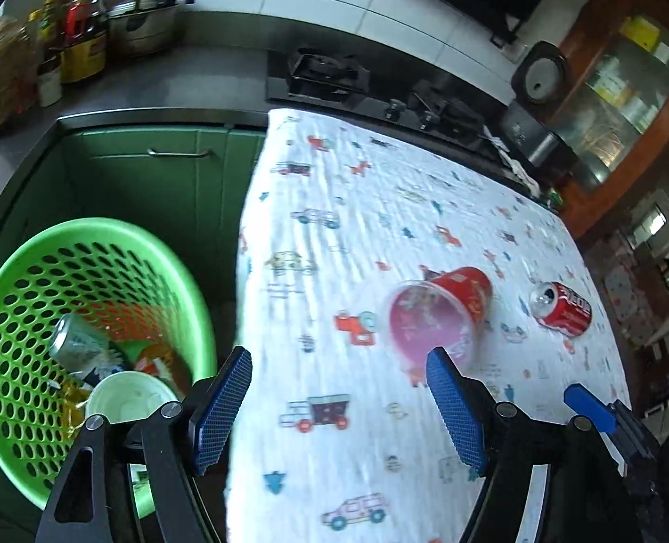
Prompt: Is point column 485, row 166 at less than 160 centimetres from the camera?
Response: yes

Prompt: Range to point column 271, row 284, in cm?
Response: 25.5

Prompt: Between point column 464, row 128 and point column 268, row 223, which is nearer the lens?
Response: point column 268, row 223

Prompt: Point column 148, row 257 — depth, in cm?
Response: 22.2

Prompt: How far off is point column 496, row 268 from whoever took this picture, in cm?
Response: 38.4

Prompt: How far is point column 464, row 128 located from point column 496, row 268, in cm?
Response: 62.8

